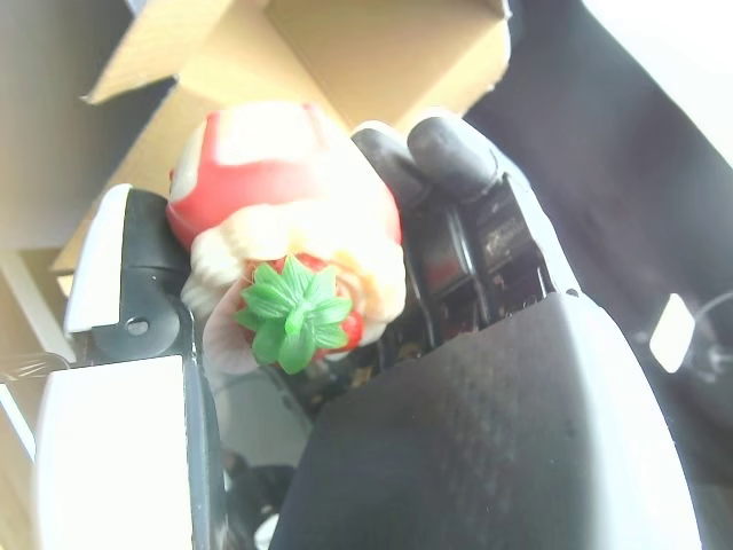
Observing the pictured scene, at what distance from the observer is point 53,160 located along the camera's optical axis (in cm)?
33.0

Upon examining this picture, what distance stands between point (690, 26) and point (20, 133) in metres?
0.570

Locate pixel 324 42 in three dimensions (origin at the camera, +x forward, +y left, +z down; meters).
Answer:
(0.323, 0.058, -0.215)

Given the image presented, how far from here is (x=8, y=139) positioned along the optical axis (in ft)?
0.947

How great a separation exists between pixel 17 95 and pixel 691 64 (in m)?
0.561

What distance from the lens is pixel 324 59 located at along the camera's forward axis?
32.4 centimetres

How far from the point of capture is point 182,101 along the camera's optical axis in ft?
0.537

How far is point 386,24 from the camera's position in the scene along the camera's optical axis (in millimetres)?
305

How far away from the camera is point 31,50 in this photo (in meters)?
0.248

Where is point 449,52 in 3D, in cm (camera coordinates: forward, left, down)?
(29.2, -4.5, -18.7)

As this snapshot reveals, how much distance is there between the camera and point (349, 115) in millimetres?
322

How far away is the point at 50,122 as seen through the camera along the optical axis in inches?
11.75

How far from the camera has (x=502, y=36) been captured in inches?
11.49

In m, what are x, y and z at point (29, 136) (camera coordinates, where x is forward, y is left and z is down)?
(0.297, 0.295, -0.127)
